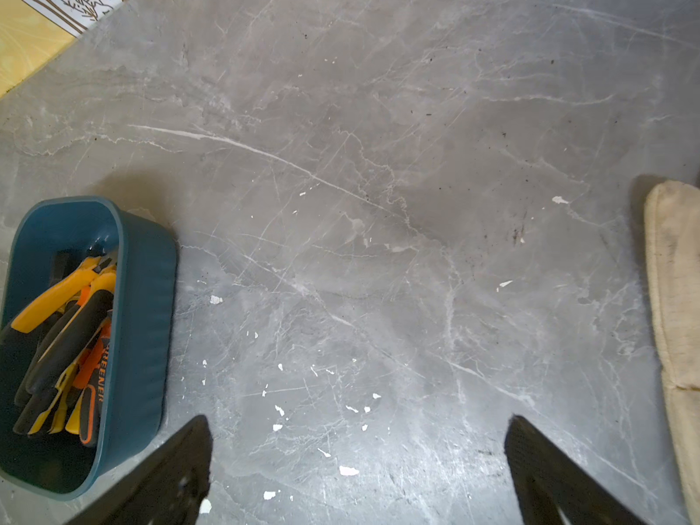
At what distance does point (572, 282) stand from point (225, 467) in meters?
0.326

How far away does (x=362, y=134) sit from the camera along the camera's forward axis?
10.51 inches

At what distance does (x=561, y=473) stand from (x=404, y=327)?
0.560 ft

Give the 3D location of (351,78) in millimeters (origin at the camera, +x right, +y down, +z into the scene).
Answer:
(2, -161, 277)

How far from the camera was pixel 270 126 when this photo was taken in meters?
0.300

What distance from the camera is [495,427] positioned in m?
0.211

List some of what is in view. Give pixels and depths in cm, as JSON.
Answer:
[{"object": "table", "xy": [377, 204], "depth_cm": 25.6}, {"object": "storage box", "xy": [145, 327], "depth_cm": 27.6}]

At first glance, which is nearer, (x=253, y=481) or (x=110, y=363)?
(x=110, y=363)

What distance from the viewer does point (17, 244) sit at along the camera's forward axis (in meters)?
0.306

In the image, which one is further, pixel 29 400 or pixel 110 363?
pixel 29 400

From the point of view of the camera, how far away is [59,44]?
44.2cm

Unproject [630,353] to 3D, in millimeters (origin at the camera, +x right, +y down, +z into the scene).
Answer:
(184, 56, 193)

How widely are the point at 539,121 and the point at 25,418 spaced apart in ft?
1.612

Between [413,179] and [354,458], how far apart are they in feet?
0.720

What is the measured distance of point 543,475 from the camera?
0.072 meters

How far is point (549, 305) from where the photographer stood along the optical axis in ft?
0.687

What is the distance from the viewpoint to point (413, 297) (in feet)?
0.782

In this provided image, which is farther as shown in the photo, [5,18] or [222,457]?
[5,18]
